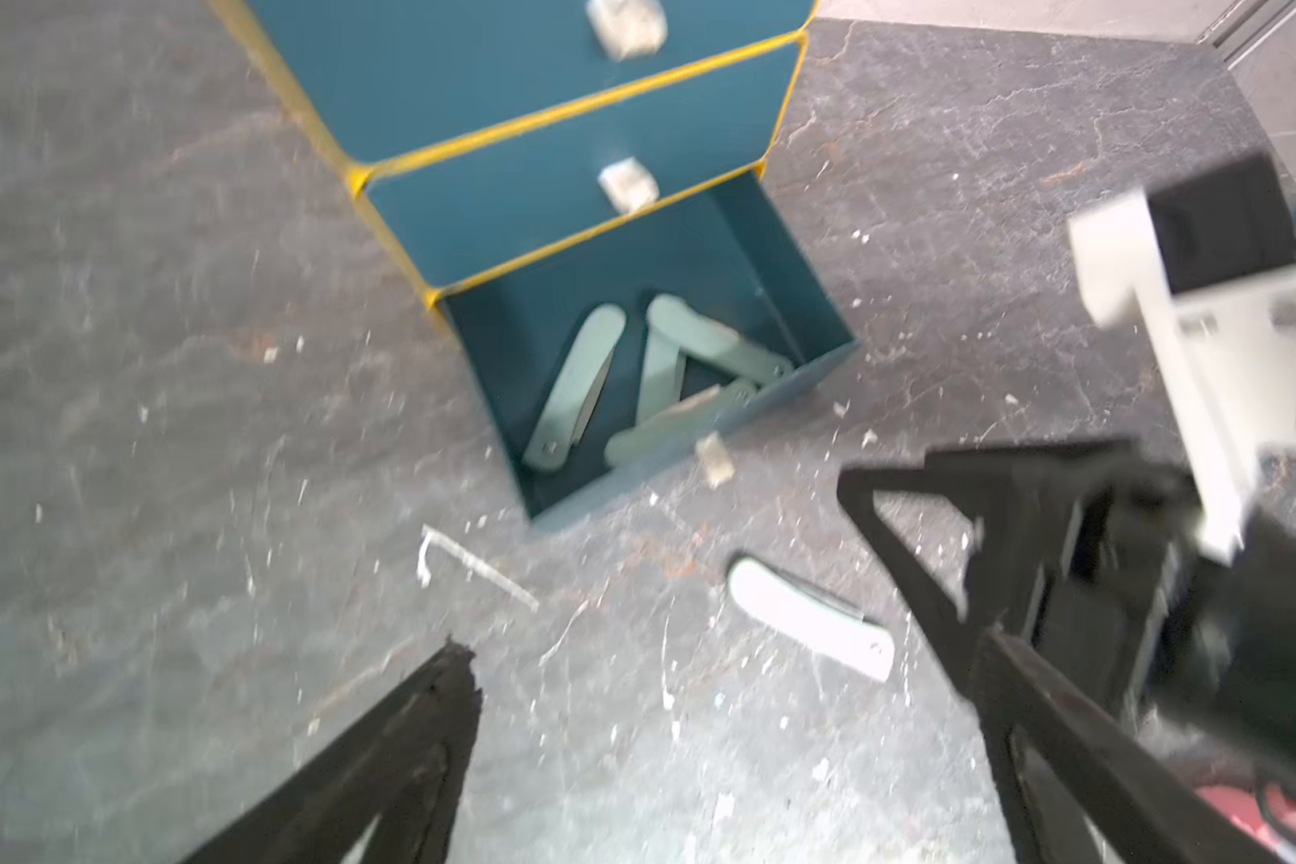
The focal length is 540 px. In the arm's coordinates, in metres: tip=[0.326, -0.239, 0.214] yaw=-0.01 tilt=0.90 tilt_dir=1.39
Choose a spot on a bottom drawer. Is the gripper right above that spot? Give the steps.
Bottom drawer: at (712, 251)
Where the gripper would land: (650, 647)
Error right in the image ≈ 0.028 m
Error up in the image ≈ 0.222 m
Image right, in the arm's axes = (cos(yaw), sin(yaw)) = (cos(-0.01), sin(-0.01)) = (1.000, -0.010)
Image up, in the arm's axes = (-sin(yaw), cos(yaw)) = (0.010, 1.000)
Move = error right · image right + error up · image up = 0.028 · (1.000, -0.010) + 0.222 · (0.010, 1.000) = (0.030, 0.222) m
Goal = tip + move = (0.326, -0.239) + (0.030, 0.222) = (0.356, -0.017) m
Distance to move = √(0.030² + 0.222²) = 0.224 m
Lined up (within 0.02 m)? 0.224 ≥ 0.02, so no
